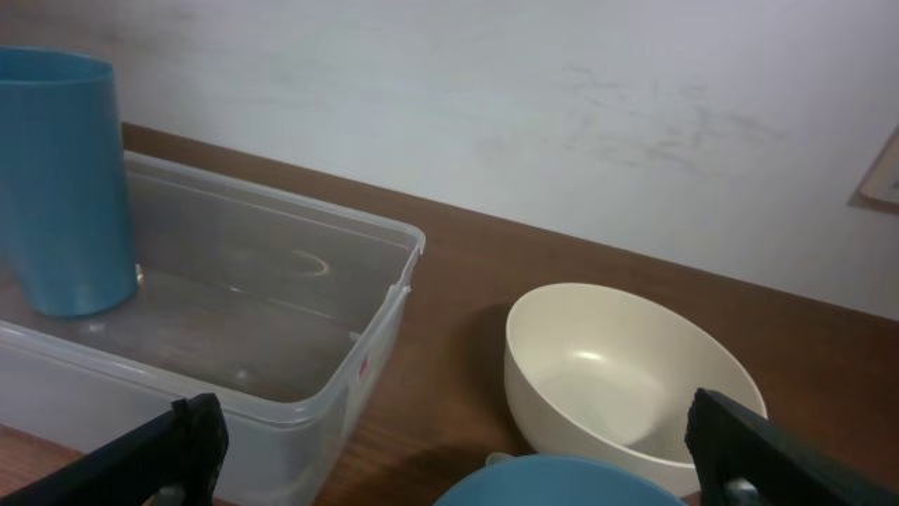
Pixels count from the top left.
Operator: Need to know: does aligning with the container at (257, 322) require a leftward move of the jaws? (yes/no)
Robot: Yes
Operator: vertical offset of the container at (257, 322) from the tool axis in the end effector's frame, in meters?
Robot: 0.132 m down
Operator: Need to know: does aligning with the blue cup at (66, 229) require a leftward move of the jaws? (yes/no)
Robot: Yes
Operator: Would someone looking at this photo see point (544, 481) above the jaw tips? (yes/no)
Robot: No
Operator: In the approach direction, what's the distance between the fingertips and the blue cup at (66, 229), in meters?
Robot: 0.198 m
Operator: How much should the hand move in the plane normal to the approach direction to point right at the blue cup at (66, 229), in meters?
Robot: 0.247 m left; 0.038 m down
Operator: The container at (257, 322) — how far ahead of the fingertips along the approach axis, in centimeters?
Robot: 23.5 cm
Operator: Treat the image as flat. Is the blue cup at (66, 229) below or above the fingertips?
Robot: Above
